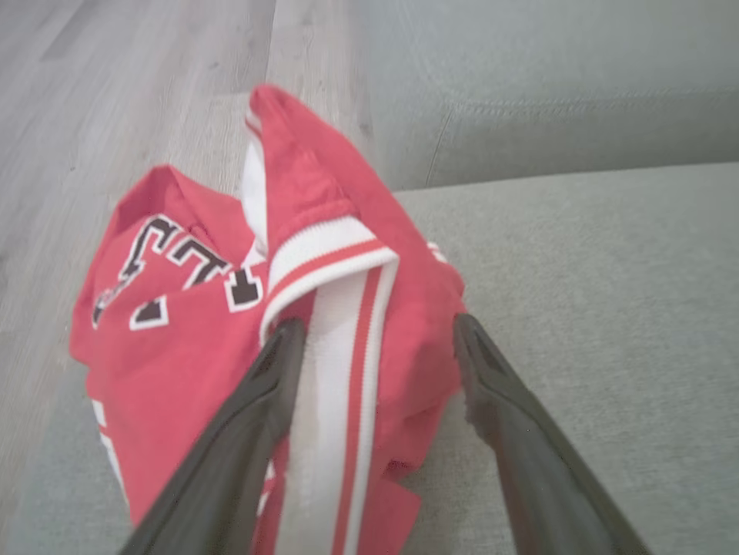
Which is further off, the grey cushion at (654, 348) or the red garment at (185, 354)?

The grey cushion

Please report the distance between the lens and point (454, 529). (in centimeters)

Approximately 14.1 centimeters

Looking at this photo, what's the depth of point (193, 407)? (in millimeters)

Approximately 120 millimeters

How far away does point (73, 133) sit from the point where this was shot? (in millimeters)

Approximately 982 millimeters

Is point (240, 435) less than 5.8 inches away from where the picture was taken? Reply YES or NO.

YES

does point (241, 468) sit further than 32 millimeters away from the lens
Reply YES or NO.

YES

